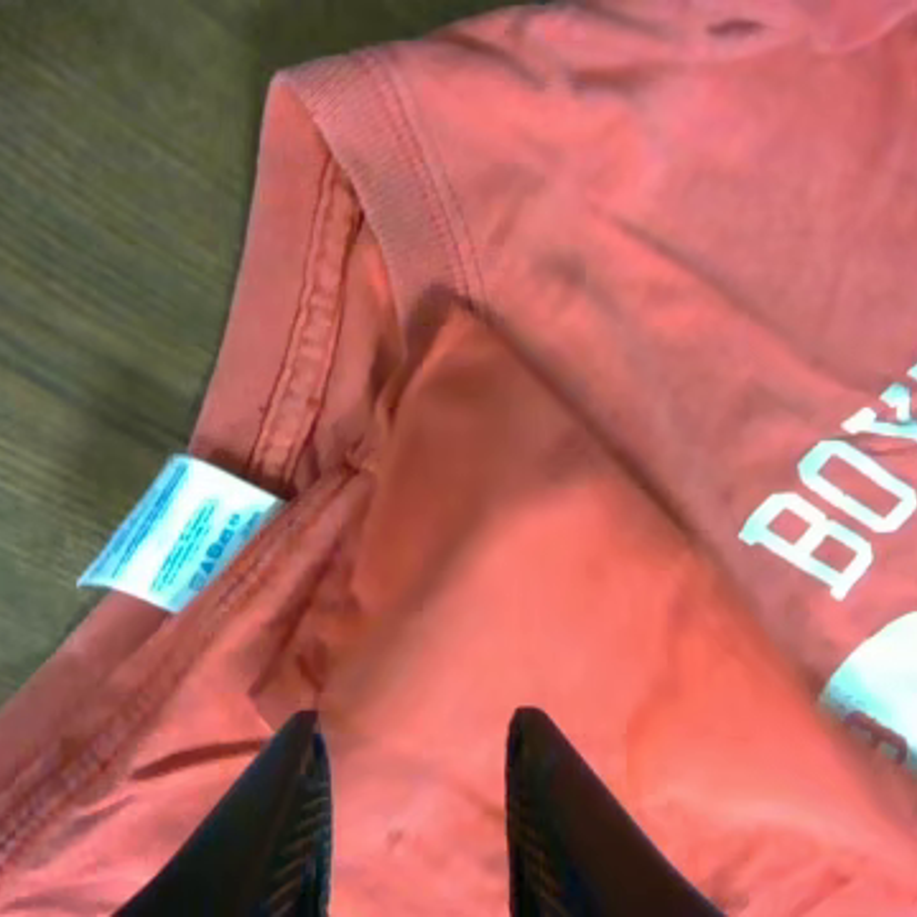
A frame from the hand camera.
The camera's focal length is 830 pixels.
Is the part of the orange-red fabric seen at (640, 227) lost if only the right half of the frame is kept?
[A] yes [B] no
B
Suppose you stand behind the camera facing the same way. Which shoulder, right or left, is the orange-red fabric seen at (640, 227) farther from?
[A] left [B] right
A
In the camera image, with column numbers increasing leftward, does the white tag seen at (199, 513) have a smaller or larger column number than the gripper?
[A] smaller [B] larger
B
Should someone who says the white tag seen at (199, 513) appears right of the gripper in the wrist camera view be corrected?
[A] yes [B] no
A
